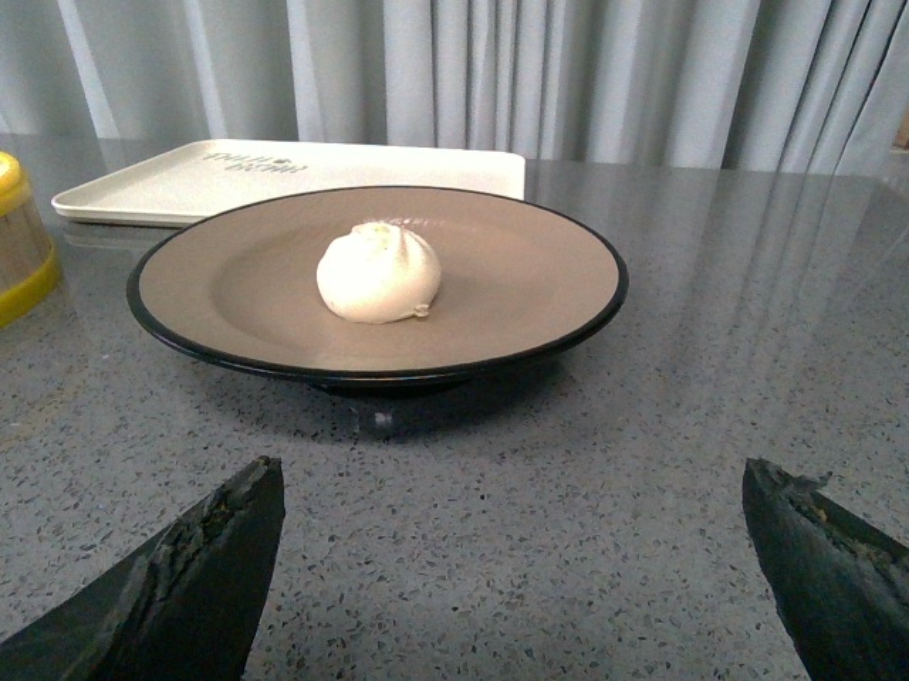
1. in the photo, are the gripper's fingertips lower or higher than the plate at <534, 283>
lower
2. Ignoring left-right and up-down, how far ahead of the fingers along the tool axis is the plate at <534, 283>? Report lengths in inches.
7.4in
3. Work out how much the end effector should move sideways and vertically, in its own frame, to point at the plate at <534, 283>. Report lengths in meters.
0.032m right, 0.045m down
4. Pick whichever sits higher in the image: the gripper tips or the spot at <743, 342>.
the spot at <743, 342>
